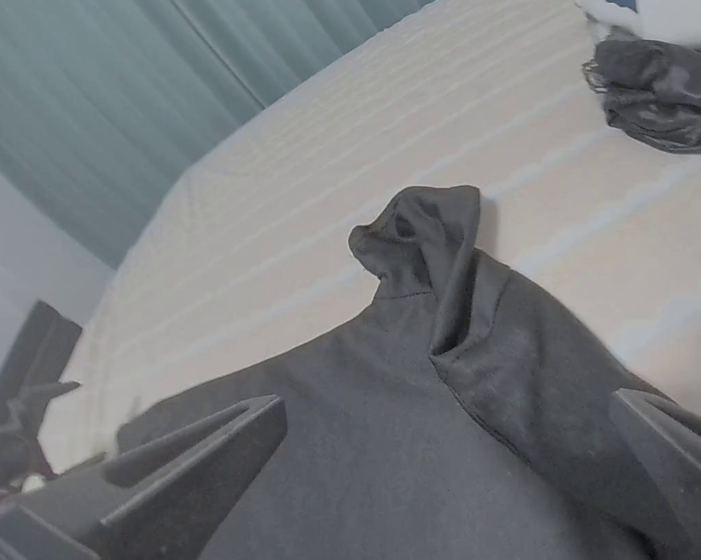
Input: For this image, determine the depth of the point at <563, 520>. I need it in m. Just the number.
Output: 0.120
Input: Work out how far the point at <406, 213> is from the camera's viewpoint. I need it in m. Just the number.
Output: 0.270
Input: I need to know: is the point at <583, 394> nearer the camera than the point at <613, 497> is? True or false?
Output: False.
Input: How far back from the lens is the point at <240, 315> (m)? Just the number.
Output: 0.398
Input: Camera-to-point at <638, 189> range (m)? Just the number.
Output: 0.173
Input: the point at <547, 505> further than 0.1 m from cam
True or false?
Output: True.
